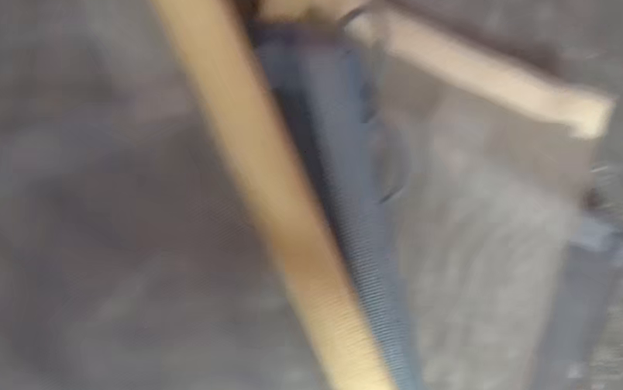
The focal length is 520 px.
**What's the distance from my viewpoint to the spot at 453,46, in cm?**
Approximately 17.5cm.

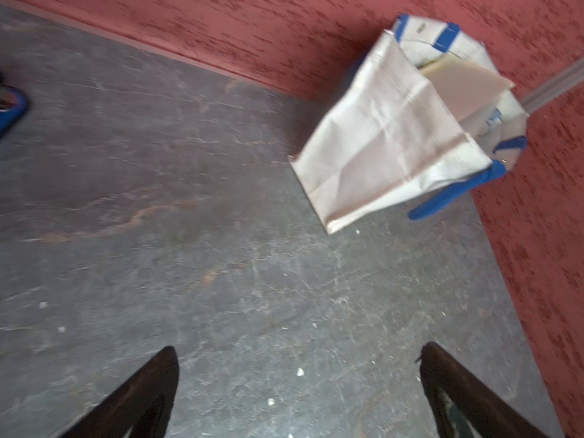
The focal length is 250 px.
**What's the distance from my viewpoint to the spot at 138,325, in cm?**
Approximately 27.4cm.

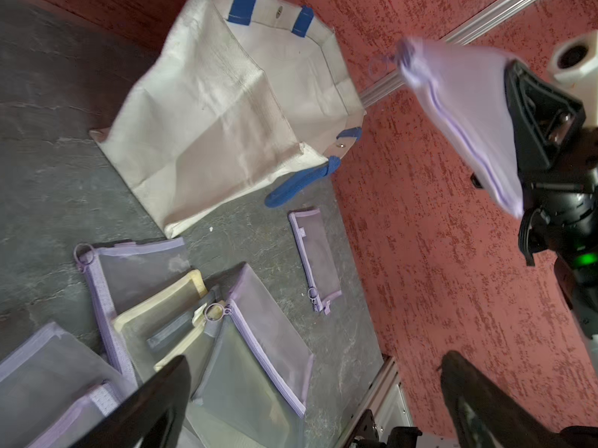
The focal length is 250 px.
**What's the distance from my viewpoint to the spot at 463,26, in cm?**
Approximately 55.2cm.

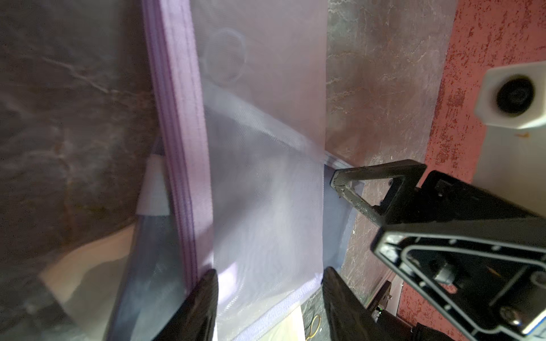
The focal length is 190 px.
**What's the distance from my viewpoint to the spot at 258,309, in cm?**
Approximately 14.5cm.

